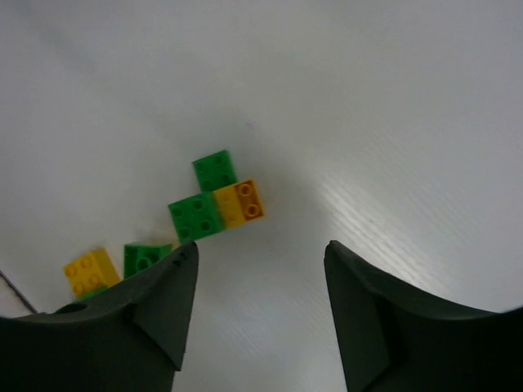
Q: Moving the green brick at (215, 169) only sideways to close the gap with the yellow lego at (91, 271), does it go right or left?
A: left
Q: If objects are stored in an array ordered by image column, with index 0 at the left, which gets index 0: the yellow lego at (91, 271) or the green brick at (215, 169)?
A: the yellow lego
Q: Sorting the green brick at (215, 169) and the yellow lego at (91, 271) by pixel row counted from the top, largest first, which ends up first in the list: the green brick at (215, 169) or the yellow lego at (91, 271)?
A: the yellow lego
